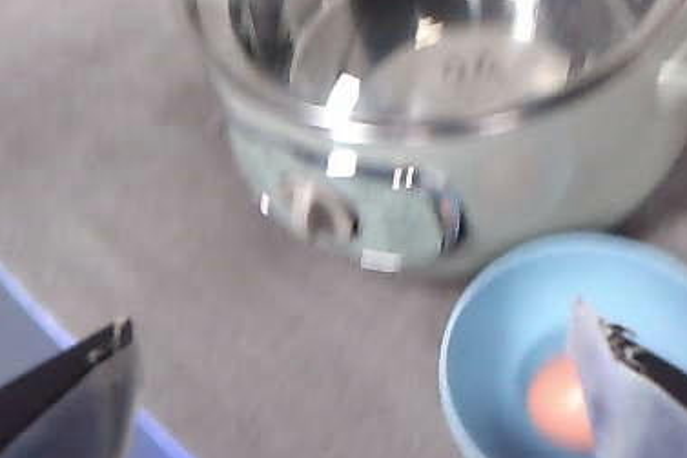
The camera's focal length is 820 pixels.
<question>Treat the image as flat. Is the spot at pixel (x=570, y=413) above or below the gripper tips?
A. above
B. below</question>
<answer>B</answer>
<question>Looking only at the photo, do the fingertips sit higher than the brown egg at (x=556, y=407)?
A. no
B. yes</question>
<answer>B</answer>
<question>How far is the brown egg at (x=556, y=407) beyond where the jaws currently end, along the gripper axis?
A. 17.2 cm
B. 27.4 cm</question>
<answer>A</answer>
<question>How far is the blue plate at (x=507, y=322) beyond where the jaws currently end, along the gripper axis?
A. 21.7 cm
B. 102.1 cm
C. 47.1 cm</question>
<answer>A</answer>
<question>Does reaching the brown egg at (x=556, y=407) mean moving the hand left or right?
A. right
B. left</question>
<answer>A</answer>
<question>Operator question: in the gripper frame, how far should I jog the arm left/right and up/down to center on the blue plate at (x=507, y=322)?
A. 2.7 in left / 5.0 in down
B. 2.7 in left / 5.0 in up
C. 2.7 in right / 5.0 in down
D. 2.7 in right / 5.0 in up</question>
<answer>C</answer>
